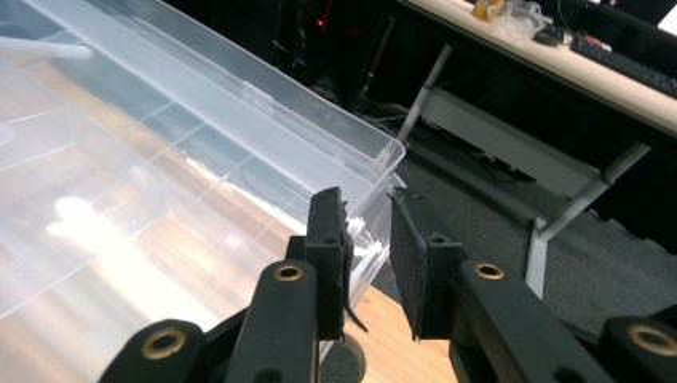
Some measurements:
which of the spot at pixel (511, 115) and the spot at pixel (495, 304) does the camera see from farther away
The spot at pixel (511, 115)

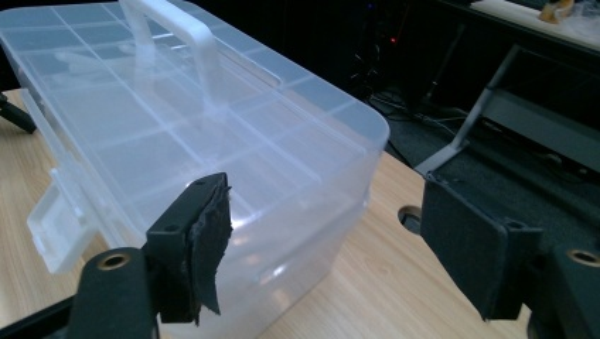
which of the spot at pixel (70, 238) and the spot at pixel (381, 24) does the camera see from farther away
The spot at pixel (381, 24)

